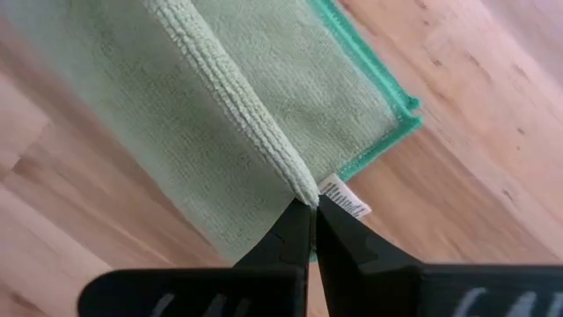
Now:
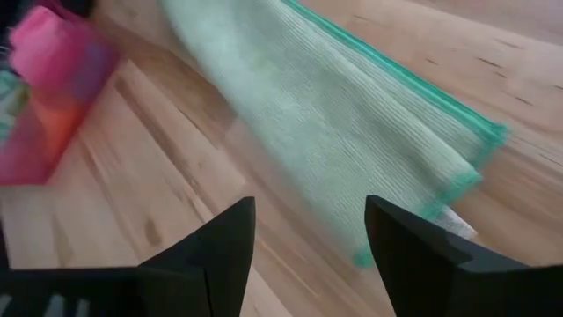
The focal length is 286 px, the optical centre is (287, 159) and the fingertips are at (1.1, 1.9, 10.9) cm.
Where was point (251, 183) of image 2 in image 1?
[60, 124]
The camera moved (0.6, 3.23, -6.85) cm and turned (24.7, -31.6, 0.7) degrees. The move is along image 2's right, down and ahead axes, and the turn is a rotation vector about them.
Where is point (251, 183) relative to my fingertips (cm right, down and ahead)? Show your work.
Match in image 1: (60, 124)
Lens distortion: small
Without the rotation = (60, 124) rotated by (-24.7, 31.6, -0.7) degrees = (250, 249)
Shift in y = 249 − 183 = 66 px
Pixels from centre = 249 − 159 = 90 px
Depth = (focal length × move down − pixels from centre × move ahead) / shift = (286 × 3.23 − 90 × (-6.85)) / 66 = (923.78 − (-616.5)) / 66 = 1540.28 / 66 = 23.3 cm
Right of the camera = (x − centre x) × depth / focal length = (251 − 287) × 23.3 / 286 = -2.9 cm
Down from the camera = (y − centre y) × depth / focal length = (183 − 159) × 23.3 / 286 = 2.0 cm
Offset = (right, down, depth) − fingertips = (-2.9, 2.0, 23.3) − (1.1, 1.9, 10.9) = (-4.0, 0.1, 12.4) cm
Between the fingers? no
